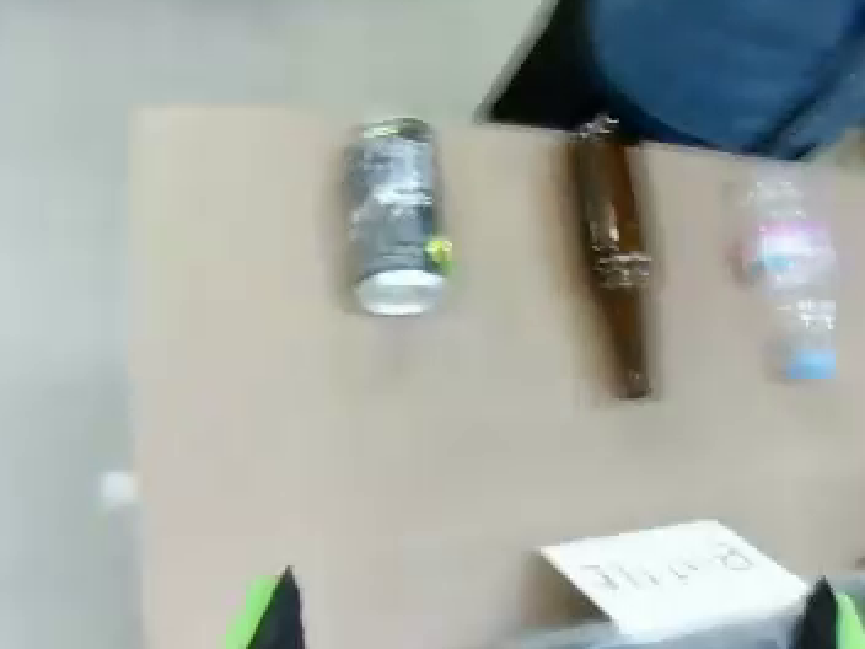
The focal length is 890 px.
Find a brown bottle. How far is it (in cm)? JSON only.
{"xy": [615, 259], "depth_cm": 56.6}
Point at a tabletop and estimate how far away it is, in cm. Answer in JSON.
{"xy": [310, 456], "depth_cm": 49.7}
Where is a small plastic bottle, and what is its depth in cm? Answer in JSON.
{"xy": [787, 269], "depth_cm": 64.0}
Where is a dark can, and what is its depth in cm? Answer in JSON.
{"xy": [394, 220], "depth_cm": 50.9}
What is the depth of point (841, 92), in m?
0.70
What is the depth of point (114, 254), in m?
1.41
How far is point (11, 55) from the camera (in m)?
1.44
